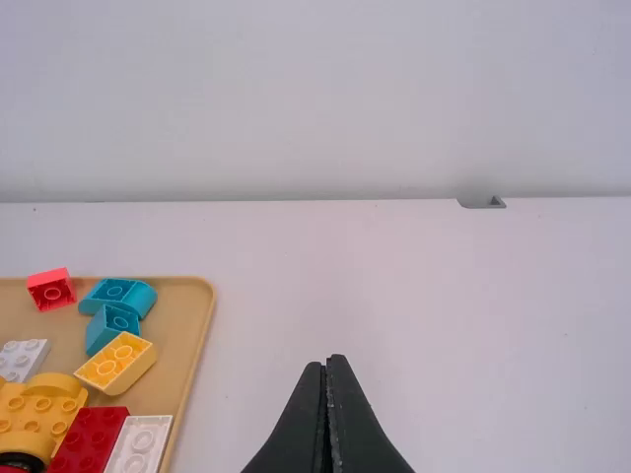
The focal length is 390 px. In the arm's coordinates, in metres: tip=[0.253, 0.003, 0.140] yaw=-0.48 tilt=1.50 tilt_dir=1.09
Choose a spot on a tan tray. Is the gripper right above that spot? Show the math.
Tan tray: pixel (175, 324)
Going straight down, the gripper lands: below the image
Gap right in the image ~ -0.137 m
Gap up in the image ~ 0.200 m
Image right, in the arm's axes = (cos(yaw), sin(yaw)) = (cos(-0.48), sin(-0.48)) = (0.887, -0.462)
Image up, in the arm's axes = (-sin(yaw), cos(yaw)) = (0.462, 0.887)
Move = gap right * image right + gap up * image up = -0.137 * (0.887, -0.462) + 0.200 * (0.462, 0.887) = (-0.029, 0.241) m
New position = tip + move = (0.253, 0.003) + (-0.029, 0.241) = (0.224, 0.244) m
Length of the move = sqrt((-0.029)**2 + 0.241**2) = 0.243 m
Lined up (within 0.02 m)? 0.243 >= 0.02, so no
